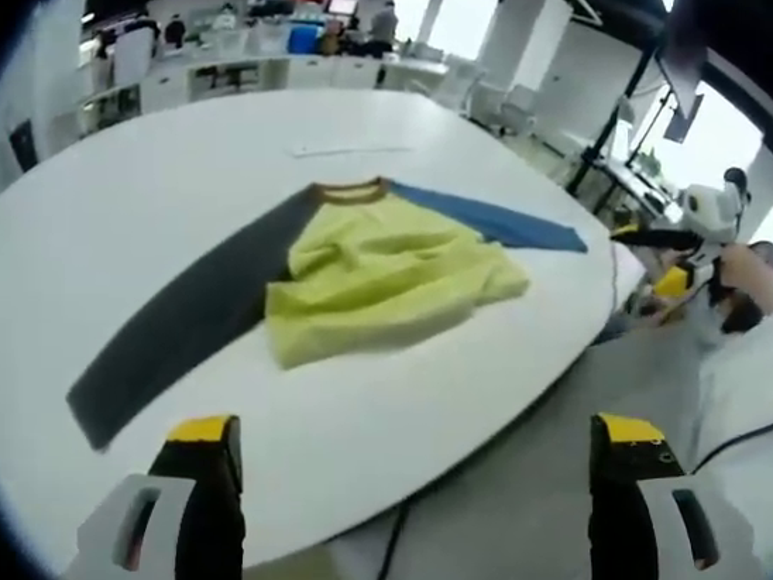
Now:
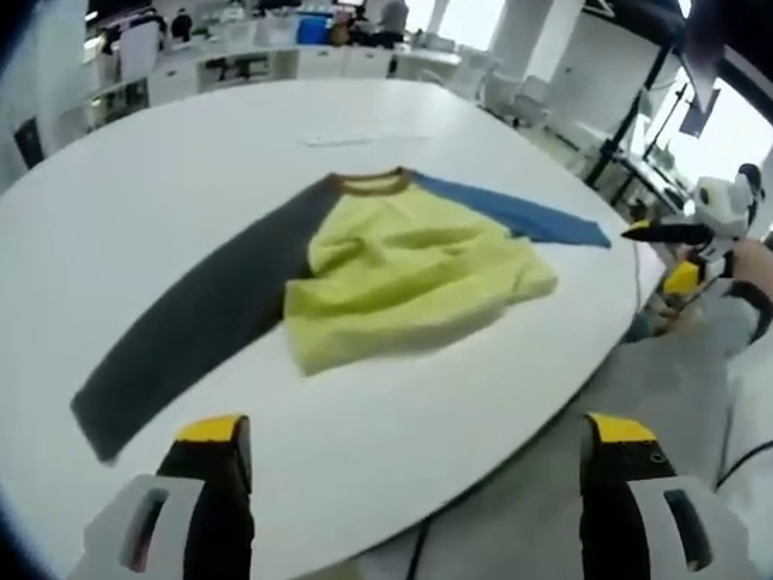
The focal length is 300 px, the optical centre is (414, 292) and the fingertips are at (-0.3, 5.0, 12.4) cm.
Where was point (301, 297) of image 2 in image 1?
[281, 298]
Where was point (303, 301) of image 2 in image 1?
[283, 302]
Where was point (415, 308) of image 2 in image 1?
[388, 308]
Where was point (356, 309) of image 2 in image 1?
[332, 309]
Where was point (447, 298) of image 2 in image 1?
[418, 299]
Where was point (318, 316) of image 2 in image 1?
[296, 315]
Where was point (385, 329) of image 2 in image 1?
[360, 327]
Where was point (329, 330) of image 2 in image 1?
[306, 328]
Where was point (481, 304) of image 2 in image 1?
[451, 304]
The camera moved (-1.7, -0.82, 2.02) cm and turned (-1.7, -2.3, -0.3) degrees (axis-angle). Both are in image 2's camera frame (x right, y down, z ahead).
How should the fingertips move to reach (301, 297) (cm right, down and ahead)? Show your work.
In image 1: (281, 298)
Lens distortion: small
Corrected for the turn = (281, 298) rotated by (1.7, 2.3, 0.3) degrees = (295, 288)
Shift in y = 288 - 297 = -9 px, too small to triangulate
Depth: about 26.2 cm
Right of the camera: about -10.4 cm
Down from the camera: about 0.4 cm
Offset = (right, down, depth) - fingertips = (-10.4, 0.4, 26.2) - (-0.3, 5.0, 12.4) = (-10.1, -4.6, 13.8) cm
Between the fingers? no
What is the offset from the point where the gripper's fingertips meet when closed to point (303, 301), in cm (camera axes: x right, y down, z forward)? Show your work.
In image 1: (283, 302)
Lens distortion: small
Corrected for the turn = (283, 302) rotated by (1.7, 2.3, 0.3) degrees = (297, 292)
Shift in y = 292 - 301 = -9 px, too small to triangulate
Depth: about 26.3 cm
Right of the camera: about -10.2 cm
Down from the camera: about 0.8 cm
Offset = (right, down, depth) - fingertips = (-10.2, 0.8, 26.3) - (-0.3, 5.0, 12.4) = (-9.9, -4.2, 13.9) cm
Between the fingers? no
